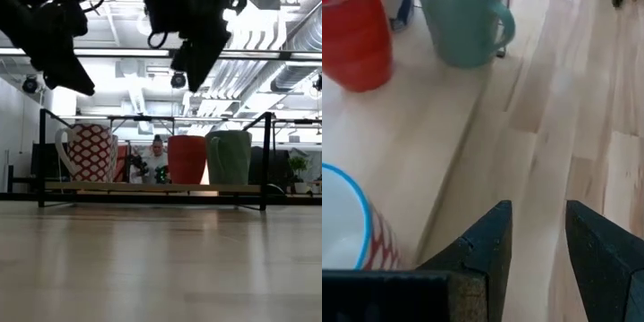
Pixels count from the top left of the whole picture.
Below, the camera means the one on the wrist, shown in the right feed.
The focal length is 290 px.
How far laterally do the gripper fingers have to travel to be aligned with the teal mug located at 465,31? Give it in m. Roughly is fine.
Left: 0.06m.

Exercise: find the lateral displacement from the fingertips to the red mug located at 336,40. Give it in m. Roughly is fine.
Left: 0.17m.

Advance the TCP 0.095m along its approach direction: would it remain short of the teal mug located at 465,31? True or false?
True.

